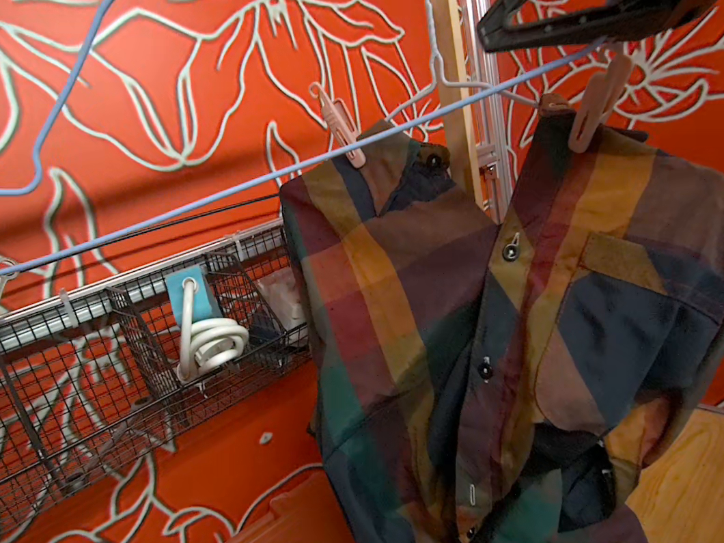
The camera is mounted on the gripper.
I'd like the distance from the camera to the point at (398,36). 75.3 centimeters
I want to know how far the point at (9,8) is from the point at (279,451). 56.3 centimeters
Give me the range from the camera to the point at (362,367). 39.1 centimeters
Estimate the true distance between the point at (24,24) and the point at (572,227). 51.7 centimeters
